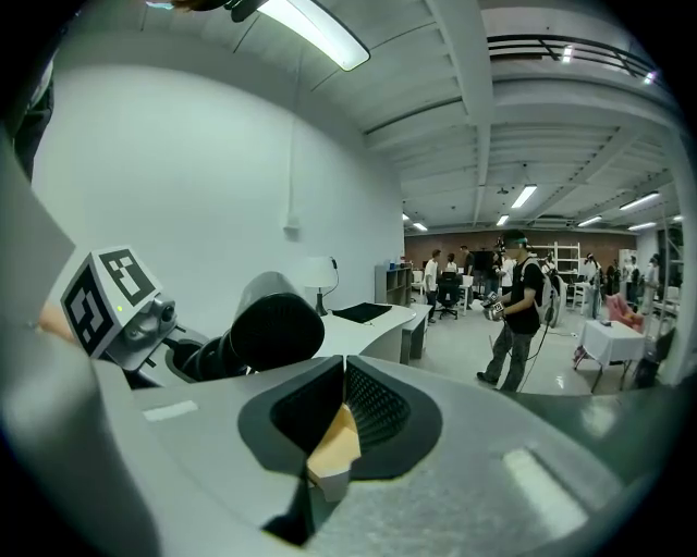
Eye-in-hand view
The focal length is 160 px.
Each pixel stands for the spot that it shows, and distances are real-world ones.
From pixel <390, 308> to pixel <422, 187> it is two hundred eighty-nine centimetres.
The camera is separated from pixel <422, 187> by two hundred eighty-one centimetres.
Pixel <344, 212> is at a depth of one hundred twenty-eight centimetres.
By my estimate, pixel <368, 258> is one hundred fifty-eight centimetres from the camera.
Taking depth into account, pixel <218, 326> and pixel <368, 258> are one hundred thirty-one centimetres apart.
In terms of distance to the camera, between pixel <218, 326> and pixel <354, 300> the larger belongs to pixel <354, 300>.
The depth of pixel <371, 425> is seven centimetres.
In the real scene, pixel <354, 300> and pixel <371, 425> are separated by one hundred thirty-six centimetres, point to point.
